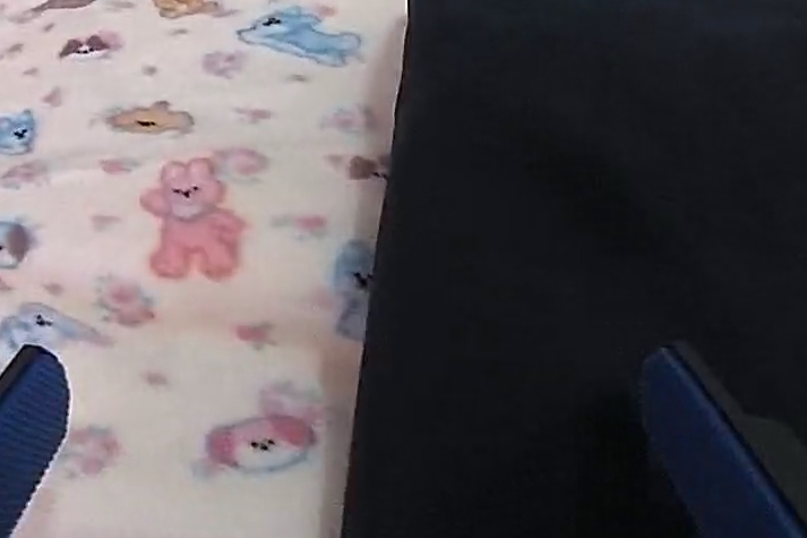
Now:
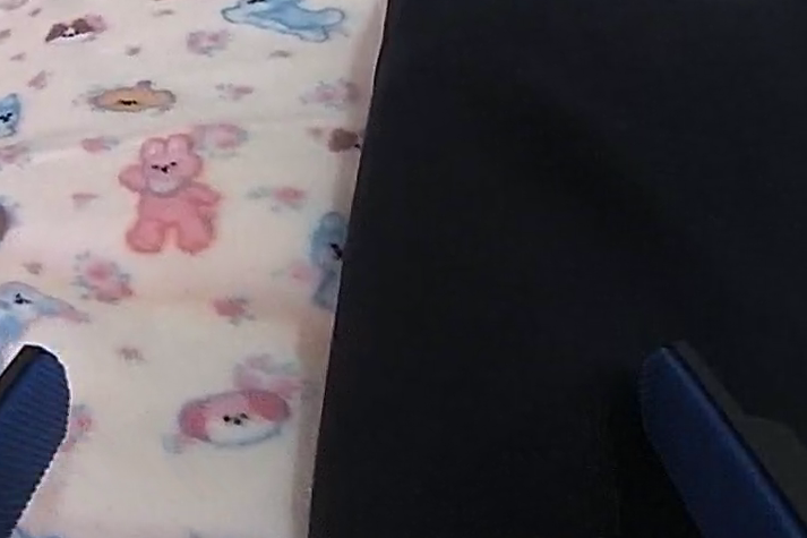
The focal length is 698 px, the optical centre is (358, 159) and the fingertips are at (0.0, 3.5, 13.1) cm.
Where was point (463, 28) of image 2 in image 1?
[482, 59]
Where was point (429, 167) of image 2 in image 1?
[454, 202]
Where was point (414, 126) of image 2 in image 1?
[436, 155]
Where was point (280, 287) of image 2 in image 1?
[302, 314]
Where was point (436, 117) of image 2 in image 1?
[460, 152]
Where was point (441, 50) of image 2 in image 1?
[461, 80]
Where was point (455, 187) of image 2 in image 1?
[480, 223]
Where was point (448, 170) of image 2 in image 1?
[474, 206]
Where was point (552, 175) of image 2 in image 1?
[574, 213]
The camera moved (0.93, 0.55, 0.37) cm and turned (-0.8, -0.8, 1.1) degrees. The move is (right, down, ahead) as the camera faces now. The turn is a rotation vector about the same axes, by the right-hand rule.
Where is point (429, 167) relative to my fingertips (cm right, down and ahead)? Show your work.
Same point in image 1: (454, 202)
Lens distortion: small
Without the rotation = (454, 202) rotated by (0.8, 0.8, -1.1) degrees = (465, 190)
Disparity in x = 465 − 429 = 36 px
Pixels from centre = 465 − 358 = 107 px
Depth = (focal length × move right − pixels from centre × move ahead) ÷ disparity = (698 × 0.93 − 107 × 0.37) ÷ 36 = (649.14 − 39.59) ÷ 36 = 609.55 ÷ 36 = 16.9 cm
Right of the camera = (x − centre x) × depth ÷ focal length = (429 − 358) × 16.9 ÷ 698 = 1.7 cm
Down from the camera = (y − centre y) × depth ÷ focal length = (167 − 159) × 16.9 ÷ 698 = 0.2 cm
Offset = (right, down, depth) − fingertips = (1.7, 0.2, 16.9) − (0.0, 3.5, 13.1) = (1.7, -3.3, 3.8) cm
Is that point where the fingertips would close? no
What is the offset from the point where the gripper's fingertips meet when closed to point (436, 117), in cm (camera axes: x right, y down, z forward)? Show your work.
Same point in image 1: (460, 152)
Lens distortion: small
Without the rotation = (460, 152) rotated by (0.8, 0.8, -1.1) degrees = (470, 140)
Disparity in x = 470 − 436 = 34 px
Pixels from centre = 470 − 358 = 112 px
Depth = (focal length × move right − pixels from centre × move ahead) ÷ disparity = (698 × 0.93 − 112 × 0.37) ÷ 34 = (649.14 − 41.44) ÷ 34 = 607.7 ÷ 34 = 17.9 cm
Right of the camera = (x − centre x) × depth ÷ focal length = (436 − 358) × 17.9 ÷ 698 = 2.0 cm
Down from the camera = (y − centre y) × depth ÷ focal length = (117 − 159) × 17.9 ÷ 698 = -1.1 cm
Offset = (right, down, depth) − fingertips = (2.0, -1.1, 17.9) − (0.0, 3.5, 13.1) = (2.0, -4.6, 4.8) cm
Is that point where the fingertips would close? no
